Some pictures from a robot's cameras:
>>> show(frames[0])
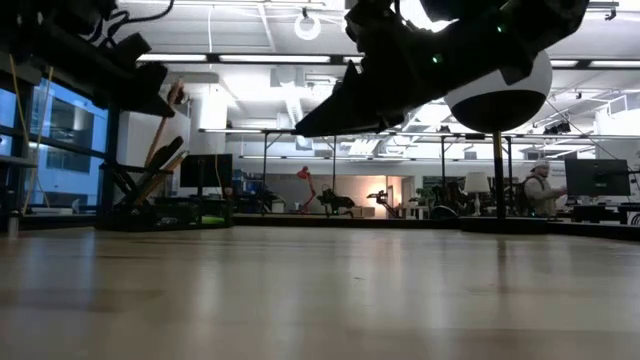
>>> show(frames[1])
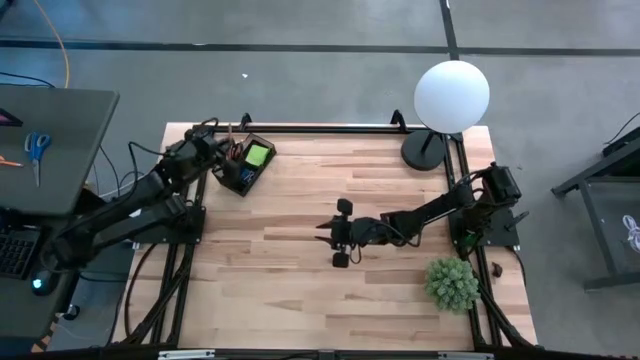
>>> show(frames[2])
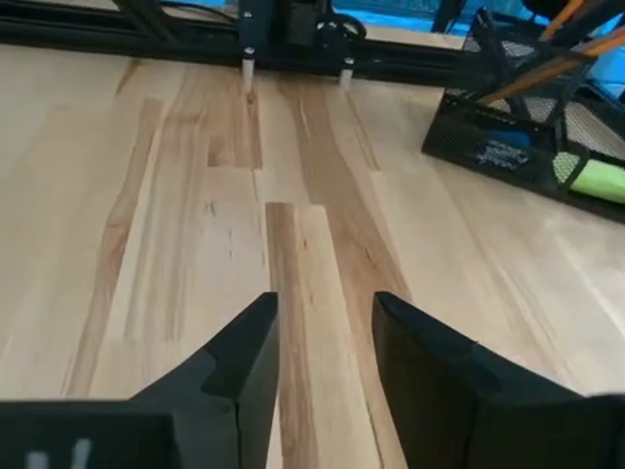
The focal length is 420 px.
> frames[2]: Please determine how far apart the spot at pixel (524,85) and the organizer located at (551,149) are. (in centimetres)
6.0
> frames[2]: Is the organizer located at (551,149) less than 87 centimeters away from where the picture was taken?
yes
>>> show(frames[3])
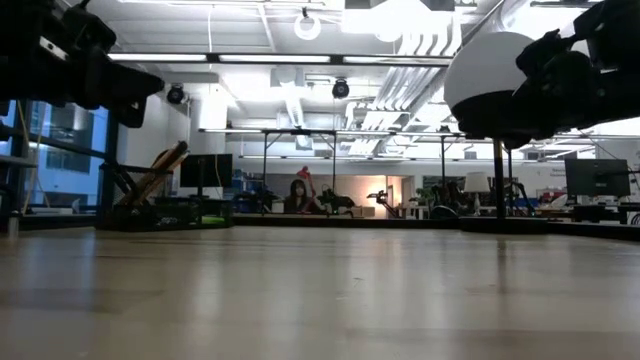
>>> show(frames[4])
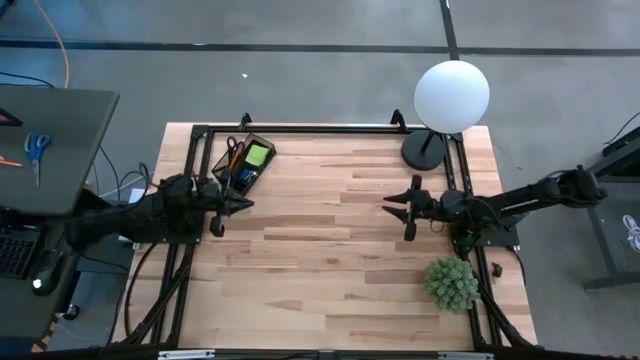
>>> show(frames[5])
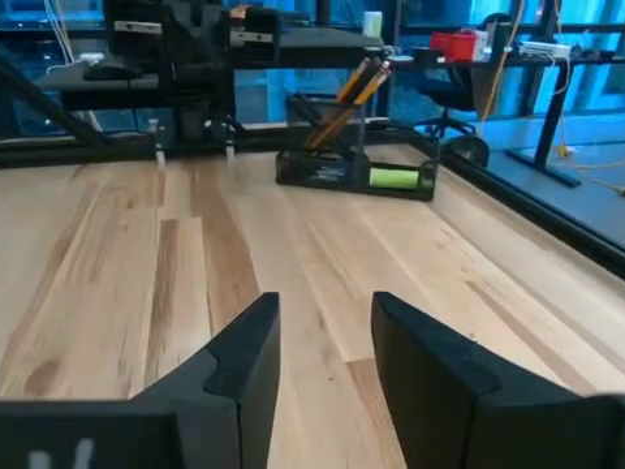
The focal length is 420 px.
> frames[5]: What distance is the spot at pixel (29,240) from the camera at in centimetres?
41.4
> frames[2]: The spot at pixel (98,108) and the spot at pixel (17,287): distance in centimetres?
18.8
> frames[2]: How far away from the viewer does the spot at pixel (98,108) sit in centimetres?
34.6
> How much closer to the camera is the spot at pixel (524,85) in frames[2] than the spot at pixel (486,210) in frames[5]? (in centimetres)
13.2
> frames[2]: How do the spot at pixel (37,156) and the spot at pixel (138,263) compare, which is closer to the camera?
spot at pixel (138,263)
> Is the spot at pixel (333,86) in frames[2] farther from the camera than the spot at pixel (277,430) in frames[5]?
yes
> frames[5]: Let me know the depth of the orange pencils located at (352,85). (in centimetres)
52.9
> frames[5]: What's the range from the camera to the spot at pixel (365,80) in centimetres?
52.3
